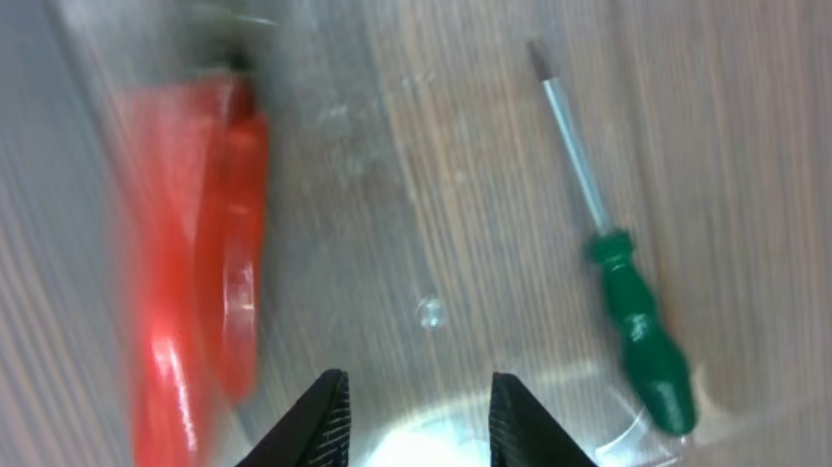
Q1. In this wrist-cam shot, is the green-handled screwdriver right of the fingers?
A1. yep

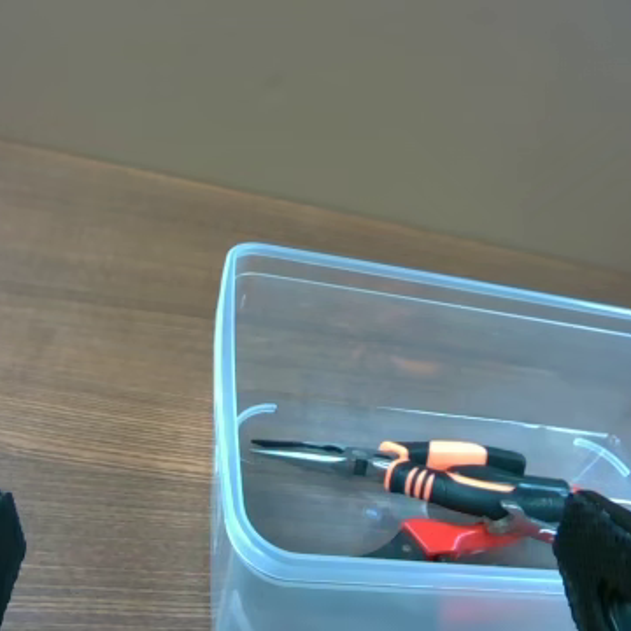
Q2. In this wrist-cam shot, is the container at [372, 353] right of the fingers?
A2. yep

